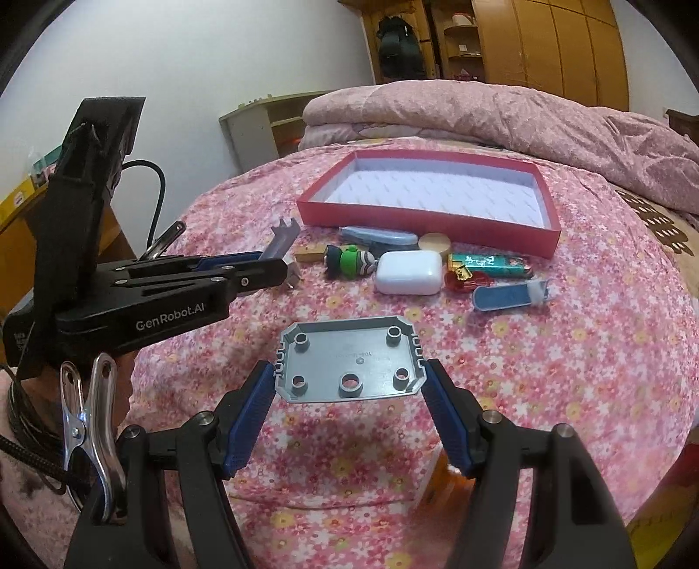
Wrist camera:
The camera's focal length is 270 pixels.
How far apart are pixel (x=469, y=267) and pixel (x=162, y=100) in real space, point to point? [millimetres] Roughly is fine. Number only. 1686
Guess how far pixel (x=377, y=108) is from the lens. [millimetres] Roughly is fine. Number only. 736
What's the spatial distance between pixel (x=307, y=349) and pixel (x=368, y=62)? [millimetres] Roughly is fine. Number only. 3827
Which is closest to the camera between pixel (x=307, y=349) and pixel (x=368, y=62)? pixel (x=307, y=349)
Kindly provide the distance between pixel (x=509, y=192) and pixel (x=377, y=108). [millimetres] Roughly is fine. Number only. 643
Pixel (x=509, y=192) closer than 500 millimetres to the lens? yes
